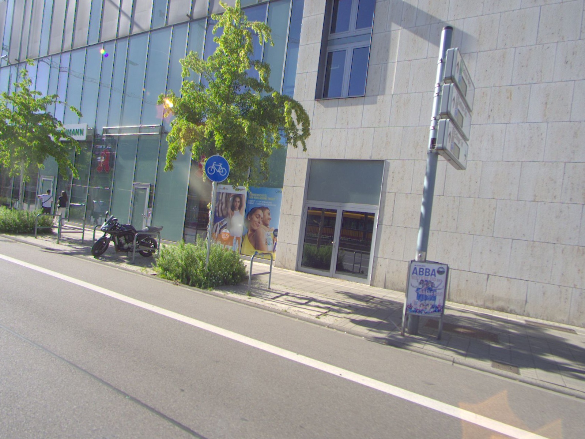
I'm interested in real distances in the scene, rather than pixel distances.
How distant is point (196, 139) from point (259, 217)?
4.62m

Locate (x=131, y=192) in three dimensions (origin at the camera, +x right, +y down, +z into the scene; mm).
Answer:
(-7366, -1192, 16274)

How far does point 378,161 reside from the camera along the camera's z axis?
10.8 meters

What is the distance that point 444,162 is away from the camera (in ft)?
32.1

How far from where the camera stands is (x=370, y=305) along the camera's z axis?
8.03 m

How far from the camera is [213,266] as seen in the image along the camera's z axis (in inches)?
337

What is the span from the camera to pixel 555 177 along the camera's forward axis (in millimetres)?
8620

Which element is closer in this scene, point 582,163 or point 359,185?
point 582,163

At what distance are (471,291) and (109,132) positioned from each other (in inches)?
663

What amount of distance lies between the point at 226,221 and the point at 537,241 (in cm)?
960

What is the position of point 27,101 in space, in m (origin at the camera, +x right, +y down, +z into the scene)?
(-10.39, -4.44, 13.95)

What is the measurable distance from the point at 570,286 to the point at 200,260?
8.52m

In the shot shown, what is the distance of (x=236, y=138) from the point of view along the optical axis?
8723 mm

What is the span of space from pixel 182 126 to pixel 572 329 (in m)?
9.42

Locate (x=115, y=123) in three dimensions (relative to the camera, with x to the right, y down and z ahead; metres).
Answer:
(-8.55, -4.48, 17.26)

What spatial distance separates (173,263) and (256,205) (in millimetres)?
4853

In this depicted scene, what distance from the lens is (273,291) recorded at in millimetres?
8466

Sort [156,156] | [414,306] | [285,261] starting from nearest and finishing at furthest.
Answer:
[414,306], [285,261], [156,156]

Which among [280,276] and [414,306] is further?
[280,276]

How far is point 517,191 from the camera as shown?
8980 millimetres

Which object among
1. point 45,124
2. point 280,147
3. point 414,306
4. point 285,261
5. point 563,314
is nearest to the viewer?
point 414,306

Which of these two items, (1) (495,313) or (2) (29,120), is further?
(2) (29,120)

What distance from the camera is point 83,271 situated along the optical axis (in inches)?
312
